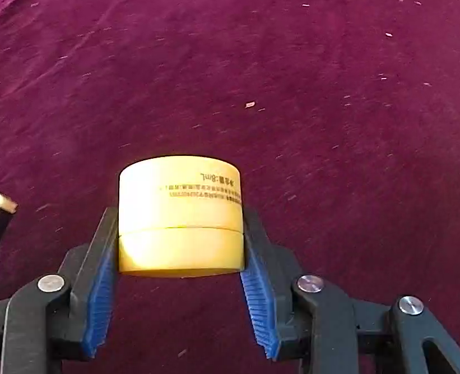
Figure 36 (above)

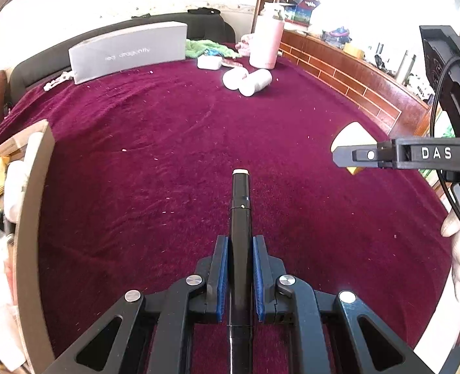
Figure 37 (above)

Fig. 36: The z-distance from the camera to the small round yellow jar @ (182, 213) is 3.8 in.
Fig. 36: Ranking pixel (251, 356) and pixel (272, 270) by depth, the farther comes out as pixel (251, 356).
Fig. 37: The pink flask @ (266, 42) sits 14.6 in from the camera.
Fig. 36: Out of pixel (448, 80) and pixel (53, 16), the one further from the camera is pixel (53, 16).
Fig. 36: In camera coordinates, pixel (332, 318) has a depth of 3.0 in.
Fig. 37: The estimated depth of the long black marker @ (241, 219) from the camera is 5.0 in.
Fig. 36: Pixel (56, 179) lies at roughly 7.1 in from the camera.
